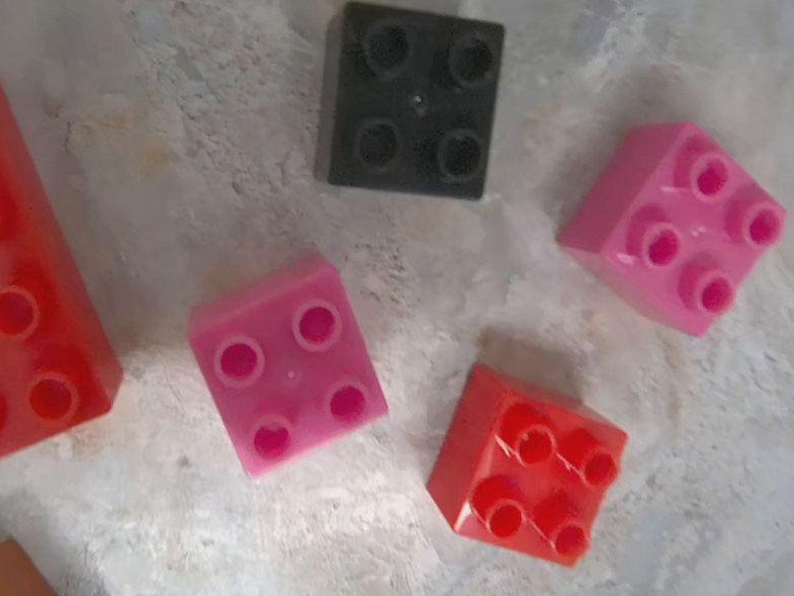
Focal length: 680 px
What's the as-the-crow-flies distance from the black square near column 415, row 97 to the small red square near column 525, row 467, in inches? Digits only.

3.0

How far should the jaws open to grab the small red square near column 525, row 467, in inches? Digits only.

1.4

